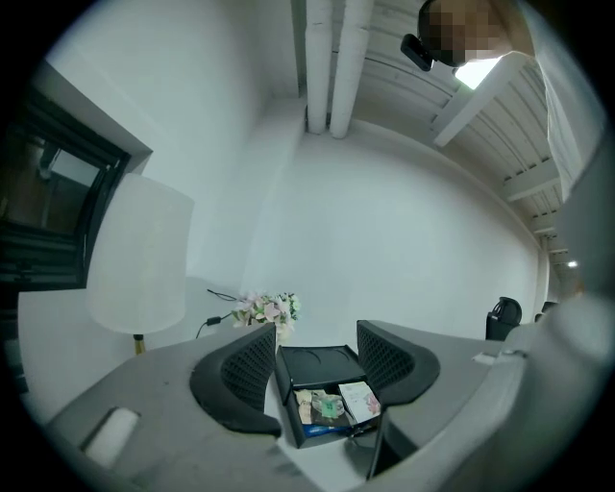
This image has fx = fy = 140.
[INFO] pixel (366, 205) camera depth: 1.14 m.
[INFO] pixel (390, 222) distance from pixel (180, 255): 1.31 m.
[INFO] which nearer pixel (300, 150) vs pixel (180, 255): Pixel (180, 255).
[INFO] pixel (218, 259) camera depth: 0.93 m.
